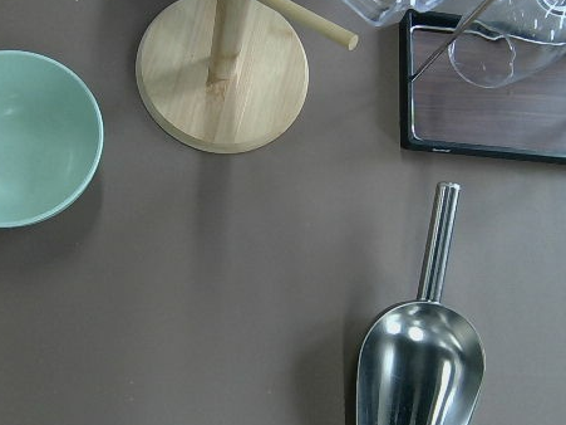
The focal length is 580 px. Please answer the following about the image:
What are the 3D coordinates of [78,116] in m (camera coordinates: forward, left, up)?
(0.436, 0.157, 0.074)

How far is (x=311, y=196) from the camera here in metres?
0.498

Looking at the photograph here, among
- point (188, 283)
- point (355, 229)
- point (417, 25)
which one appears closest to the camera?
point (188, 283)

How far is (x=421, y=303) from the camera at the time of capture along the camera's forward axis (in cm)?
45.0

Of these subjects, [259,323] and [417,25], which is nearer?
[259,323]

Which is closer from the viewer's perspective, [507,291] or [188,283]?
[188,283]

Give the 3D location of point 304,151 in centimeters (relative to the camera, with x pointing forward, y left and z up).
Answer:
(50.7, -1.8, 5.3)

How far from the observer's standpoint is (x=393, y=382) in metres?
0.451

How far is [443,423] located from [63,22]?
1.476 feet

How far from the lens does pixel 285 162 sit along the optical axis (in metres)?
0.501

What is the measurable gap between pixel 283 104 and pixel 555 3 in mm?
216

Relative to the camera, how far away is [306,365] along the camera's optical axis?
46.5 cm

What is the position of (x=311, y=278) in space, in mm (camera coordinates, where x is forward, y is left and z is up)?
(482, -24, -54)

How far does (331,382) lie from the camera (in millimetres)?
466

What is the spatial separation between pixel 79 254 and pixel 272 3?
24.2 cm

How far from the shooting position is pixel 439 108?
533mm

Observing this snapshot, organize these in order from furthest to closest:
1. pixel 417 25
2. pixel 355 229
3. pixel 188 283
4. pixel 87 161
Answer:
pixel 417 25
pixel 355 229
pixel 188 283
pixel 87 161

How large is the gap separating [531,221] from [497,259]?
5.0cm

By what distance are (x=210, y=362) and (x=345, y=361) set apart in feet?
0.356

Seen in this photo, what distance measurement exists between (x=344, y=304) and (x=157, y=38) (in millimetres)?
276

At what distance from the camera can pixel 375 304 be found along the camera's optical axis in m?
0.487

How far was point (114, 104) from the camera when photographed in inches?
19.06

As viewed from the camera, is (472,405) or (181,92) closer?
(472,405)
